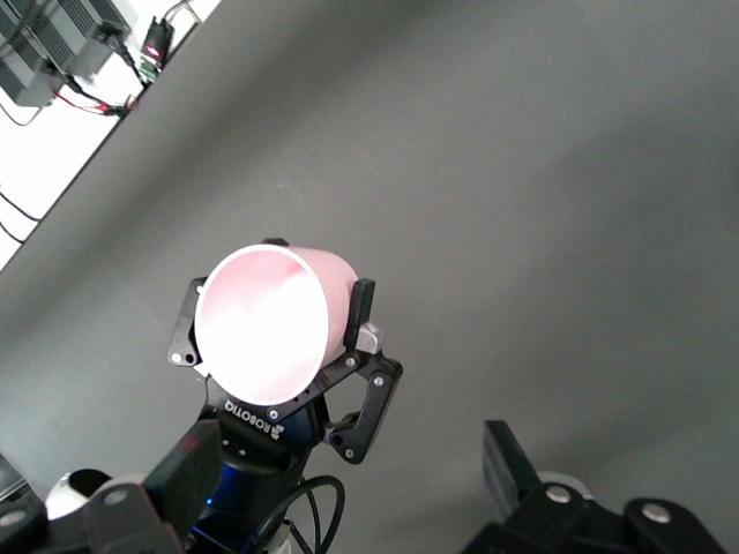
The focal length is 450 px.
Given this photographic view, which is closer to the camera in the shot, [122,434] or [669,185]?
[669,185]

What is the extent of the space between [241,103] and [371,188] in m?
0.228

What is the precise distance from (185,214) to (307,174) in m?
0.235

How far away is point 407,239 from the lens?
0.646 metres

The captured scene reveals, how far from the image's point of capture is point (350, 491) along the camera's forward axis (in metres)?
0.828

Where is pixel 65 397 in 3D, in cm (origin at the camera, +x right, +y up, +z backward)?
(-68.5, -26.5, -98.5)

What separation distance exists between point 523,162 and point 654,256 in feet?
0.672

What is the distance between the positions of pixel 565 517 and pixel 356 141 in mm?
583

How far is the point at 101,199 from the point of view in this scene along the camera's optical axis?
0.778 metres

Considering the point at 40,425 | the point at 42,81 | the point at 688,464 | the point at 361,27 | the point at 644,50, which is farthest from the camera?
the point at 40,425

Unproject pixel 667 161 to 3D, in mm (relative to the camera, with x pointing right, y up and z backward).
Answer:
(351, 140, -526)

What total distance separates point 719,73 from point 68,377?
4.017 feet

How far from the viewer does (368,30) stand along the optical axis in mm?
571

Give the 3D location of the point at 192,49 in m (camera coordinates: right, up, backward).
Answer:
(-0.262, 0.333, -0.642)

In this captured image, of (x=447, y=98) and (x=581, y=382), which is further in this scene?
(x=581, y=382)

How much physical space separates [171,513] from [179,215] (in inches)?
27.62

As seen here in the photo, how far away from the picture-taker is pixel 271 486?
286 millimetres

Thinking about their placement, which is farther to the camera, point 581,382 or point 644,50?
point 581,382

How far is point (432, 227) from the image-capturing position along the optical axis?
63.1 centimetres

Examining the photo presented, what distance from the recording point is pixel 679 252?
55.4 centimetres

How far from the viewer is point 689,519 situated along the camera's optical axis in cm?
9.3

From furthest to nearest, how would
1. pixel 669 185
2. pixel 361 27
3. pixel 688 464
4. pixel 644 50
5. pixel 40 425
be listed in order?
pixel 40 425 → pixel 688 464 → pixel 361 27 → pixel 669 185 → pixel 644 50

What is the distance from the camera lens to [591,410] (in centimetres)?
65.1
